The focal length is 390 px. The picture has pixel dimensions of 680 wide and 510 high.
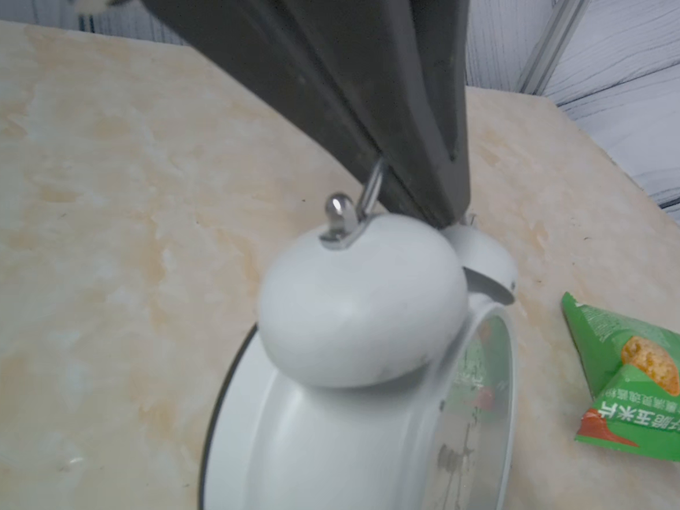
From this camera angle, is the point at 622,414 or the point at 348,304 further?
the point at 622,414

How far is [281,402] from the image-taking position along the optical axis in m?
0.082

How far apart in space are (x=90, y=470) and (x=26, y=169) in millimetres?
177

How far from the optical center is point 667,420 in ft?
0.537

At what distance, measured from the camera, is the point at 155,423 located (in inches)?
6.92

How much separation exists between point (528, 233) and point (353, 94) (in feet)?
0.987

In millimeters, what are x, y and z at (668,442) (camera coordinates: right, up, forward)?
(168, -89, 166)

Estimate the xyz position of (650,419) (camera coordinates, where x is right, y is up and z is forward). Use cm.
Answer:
(15.6, -7.6, 16.6)

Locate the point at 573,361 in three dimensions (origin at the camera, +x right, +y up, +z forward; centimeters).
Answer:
(16.0, -6.8, 23.8)

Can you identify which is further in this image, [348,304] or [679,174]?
[679,174]

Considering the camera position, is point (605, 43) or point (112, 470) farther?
point (605, 43)

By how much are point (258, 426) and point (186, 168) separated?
240 mm

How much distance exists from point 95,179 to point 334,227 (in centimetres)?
23.9

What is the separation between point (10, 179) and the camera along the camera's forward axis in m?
0.254

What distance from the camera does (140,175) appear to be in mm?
277

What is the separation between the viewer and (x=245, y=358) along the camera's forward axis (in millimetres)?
91

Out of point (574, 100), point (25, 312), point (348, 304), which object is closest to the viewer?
point (348, 304)

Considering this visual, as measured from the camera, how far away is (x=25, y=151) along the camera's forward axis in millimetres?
271

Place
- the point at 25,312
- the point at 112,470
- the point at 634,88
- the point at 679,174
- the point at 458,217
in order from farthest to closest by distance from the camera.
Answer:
the point at 634,88 → the point at 679,174 → the point at 25,312 → the point at 112,470 → the point at 458,217

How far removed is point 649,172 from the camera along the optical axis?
0.454 metres

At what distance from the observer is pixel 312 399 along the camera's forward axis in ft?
0.263

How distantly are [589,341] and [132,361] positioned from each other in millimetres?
256

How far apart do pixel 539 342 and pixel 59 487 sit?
25.7 cm
